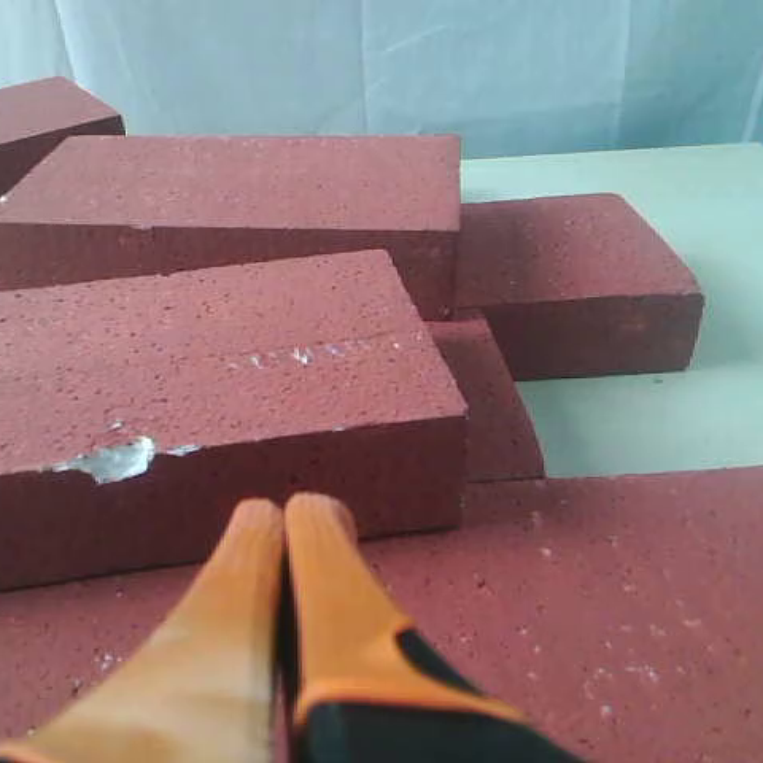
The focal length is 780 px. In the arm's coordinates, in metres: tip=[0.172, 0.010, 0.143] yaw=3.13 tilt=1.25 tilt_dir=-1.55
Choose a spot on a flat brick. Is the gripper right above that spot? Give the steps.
Flat brick: pixel (644, 604)
Where the gripper would land: (314, 750)
Gap right in the picture ≈ 0.101 m
Gap up in the picture ≈ 0.067 m
Picture right, in the arm's axes = (cos(yaw), sin(yaw)) = (cos(3.13), sin(3.13)) = (-1.000, 0.012)
Picture up, in the arm's axes = (-sin(yaw), cos(yaw)) = (-0.012, -1.000)
Move = gap right * picture right + gap up * picture up = 0.101 * (-1.000, 0.012) + 0.067 * (-0.012, -1.000) = (-0.102, -0.066) m
Target = tip + move = (0.172, 0.010) + (-0.102, -0.066) = (0.070, -0.056) m
Length of the move = sqrt((-0.102)^2 + (-0.066)^2) = 0.121 m
Lined up (within 0.02 m)? 0.121 >= 0.02, so no
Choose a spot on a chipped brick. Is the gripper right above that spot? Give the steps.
Chipped brick: pixel (105, 420)
Where the gripper would land: (314, 750)
Gap right in the picture ≈ -0.064 m
Gap up in the picture ≈ 0.108 m
Picture right, in the arm's axes = (cos(yaw), sin(yaw)) = (cos(3.13), sin(3.13)) = (-1.000, 0.012)
Picture up, in the arm's axes = (-sin(yaw), cos(yaw)) = (-0.012, -1.000)
Move = gap right * picture right + gap up * picture up = -0.064 * (-1.000, 0.012) + 0.108 * (-0.012, -1.000) = (0.063, -0.109) m
Target = tip + move = (0.172, 0.010) + (0.063, -0.109) = (0.235, -0.099) m
Length of the move = sqrt(0.063^2 + (-0.109)^2) = 0.126 m
Lined up (within 0.02 m)? 0.126 >= 0.02, so no
